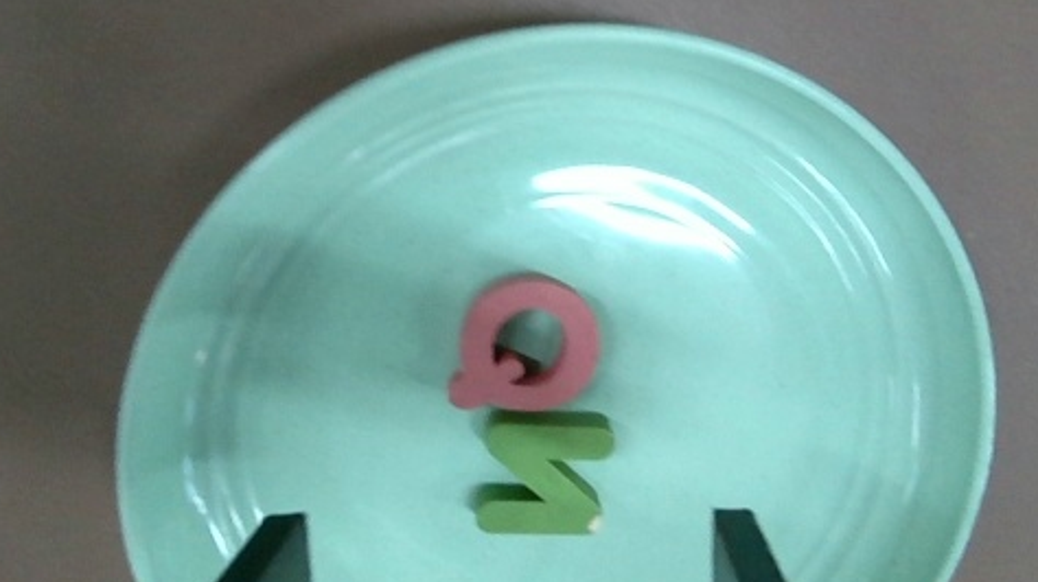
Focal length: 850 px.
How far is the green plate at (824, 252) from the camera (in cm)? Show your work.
Actual span: about 18.9 cm
Edges: (123, 389), (995, 389)
Span in pixels = 995 - 123 = 872 px
Depth = focal length * actual span / span in pixels = 850 * 18.9 / 872 = 18.4 cm
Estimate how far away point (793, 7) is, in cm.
19.5
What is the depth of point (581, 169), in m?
0.190
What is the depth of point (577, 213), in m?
0.193
